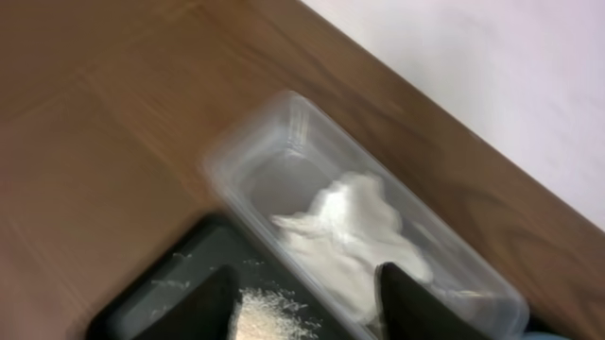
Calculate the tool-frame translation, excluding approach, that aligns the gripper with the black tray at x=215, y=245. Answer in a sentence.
Go 0.111 m to the left and 0.179 m down.
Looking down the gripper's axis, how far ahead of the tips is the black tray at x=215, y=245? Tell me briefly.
Around 0.231 m forward.
